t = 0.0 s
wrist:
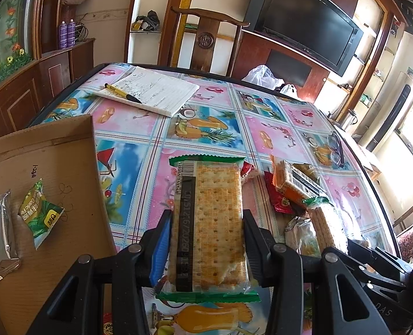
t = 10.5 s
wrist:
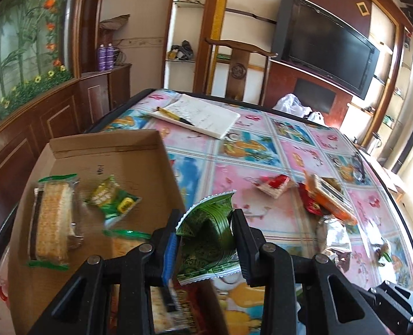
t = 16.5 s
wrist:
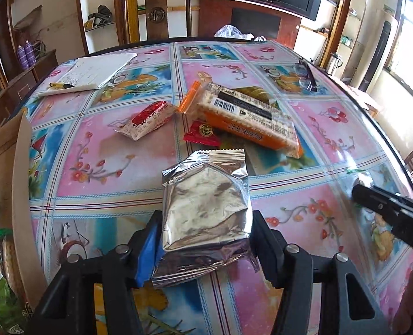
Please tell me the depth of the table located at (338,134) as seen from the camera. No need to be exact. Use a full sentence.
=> From the look of it, the table located at (338,134) is 8 inches from the camera.
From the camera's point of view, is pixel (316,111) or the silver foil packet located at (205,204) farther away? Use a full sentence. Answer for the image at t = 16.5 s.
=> Between the silver foil packet located at (205,204) and pixel (316,111), the more distant from the lens is pixel (316,111).
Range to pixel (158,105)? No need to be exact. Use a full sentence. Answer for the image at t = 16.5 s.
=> From where the picture was taken, pixel (158,105) is about 7 inches away.
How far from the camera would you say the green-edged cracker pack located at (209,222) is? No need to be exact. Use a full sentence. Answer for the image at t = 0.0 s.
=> The green-edged cracker pack located at (209,222) lies at roughly 4 inches from the camera.
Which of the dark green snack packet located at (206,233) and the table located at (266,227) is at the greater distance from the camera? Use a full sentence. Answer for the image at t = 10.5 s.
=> Between the table located at (266,227) and the dark green snack packet located at (206,233), the one that lies farther from the camera is the table.
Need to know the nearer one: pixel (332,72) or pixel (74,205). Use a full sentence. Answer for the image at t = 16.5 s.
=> Comparing how far pixel (332,72) and pixel (74,205) are from the camera, the nearer is pixel (74,205).
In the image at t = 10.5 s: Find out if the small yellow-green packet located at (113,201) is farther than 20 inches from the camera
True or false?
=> False.
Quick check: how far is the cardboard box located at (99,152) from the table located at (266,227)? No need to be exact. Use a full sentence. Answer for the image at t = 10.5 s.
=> The distance of the cardboard box located at (99,152) from the table located at (266,227) is about 11 inches.
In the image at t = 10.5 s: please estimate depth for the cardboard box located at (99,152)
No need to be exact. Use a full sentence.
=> Measured from the camera, the cardboard box located at (99,152) is 10 inches away.
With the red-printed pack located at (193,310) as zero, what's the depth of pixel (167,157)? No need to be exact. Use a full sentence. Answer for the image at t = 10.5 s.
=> Pixel (167,157) is farther from the camera than the red-printed pack located at (193,310) by 5 inches.
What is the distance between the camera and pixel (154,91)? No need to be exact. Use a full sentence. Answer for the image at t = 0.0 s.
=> Pixel (154,91) sits 14 inches from the camera.
